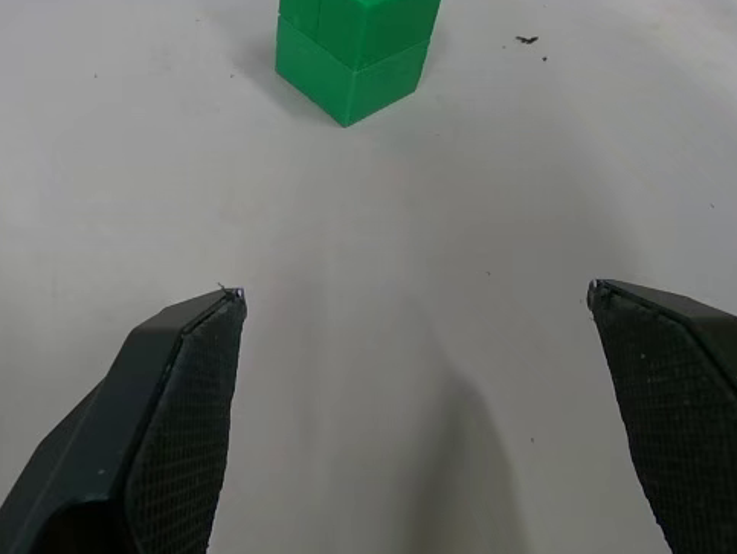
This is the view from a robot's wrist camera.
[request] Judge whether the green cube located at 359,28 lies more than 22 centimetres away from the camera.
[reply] No.
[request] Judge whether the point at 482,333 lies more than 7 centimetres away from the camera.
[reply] Yes.
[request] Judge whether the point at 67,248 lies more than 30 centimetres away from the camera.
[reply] No.
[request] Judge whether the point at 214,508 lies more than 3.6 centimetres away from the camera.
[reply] Yes.
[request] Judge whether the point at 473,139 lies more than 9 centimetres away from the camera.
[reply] Yes.
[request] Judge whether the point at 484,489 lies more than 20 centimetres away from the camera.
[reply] No.
